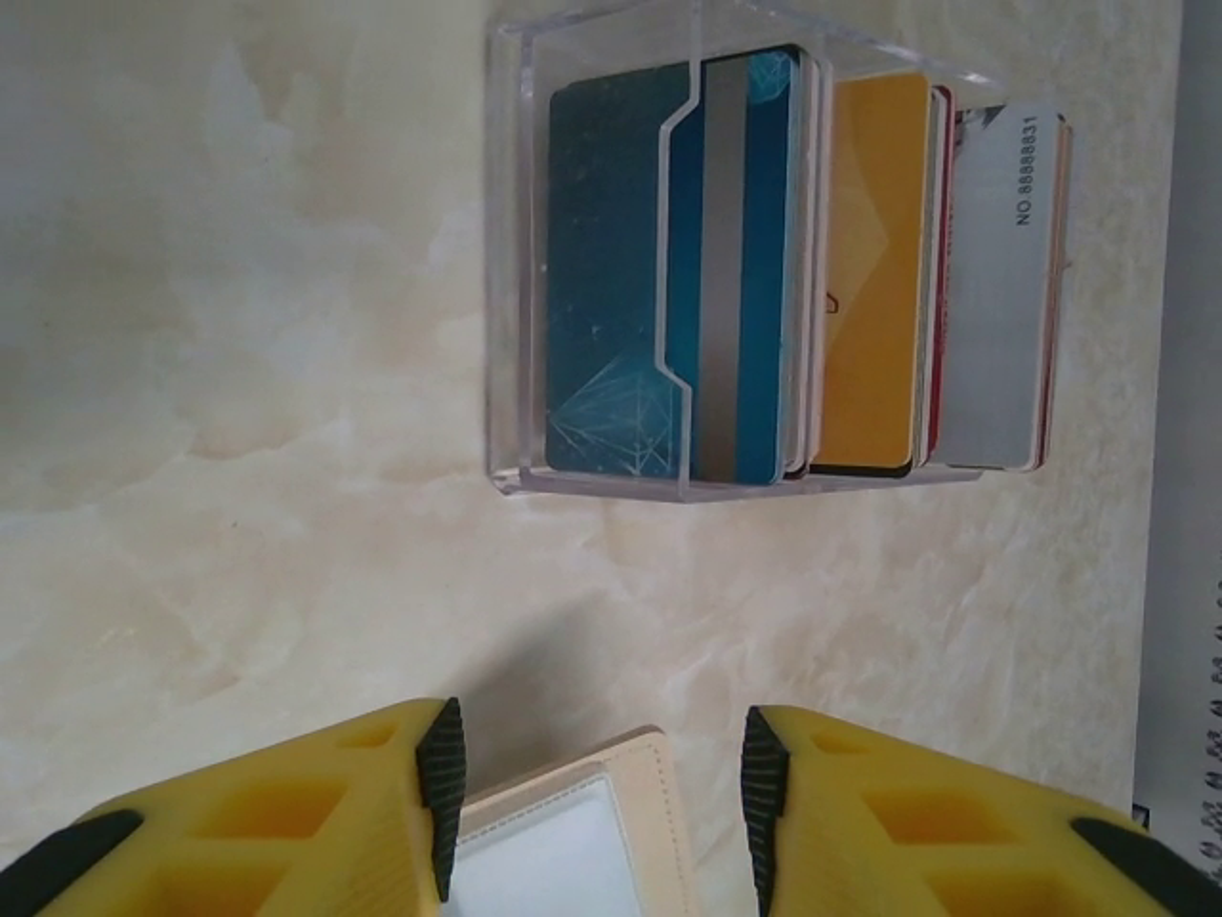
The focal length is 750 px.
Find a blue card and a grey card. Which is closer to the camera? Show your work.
Blue card: at (755, 268), depth ≈ 15.1 cm
Grey card: at (997, 287), depth ≈ 17.7 cm
Compare the depths: 15.1 < 17.7
Closer to the camera: blue card
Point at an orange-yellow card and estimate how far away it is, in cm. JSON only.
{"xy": [877, 268], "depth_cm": 16.4}
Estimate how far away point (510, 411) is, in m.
0.179
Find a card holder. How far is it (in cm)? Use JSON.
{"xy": [575, 841], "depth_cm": 16.9}
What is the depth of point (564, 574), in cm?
19.4
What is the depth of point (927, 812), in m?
0.070
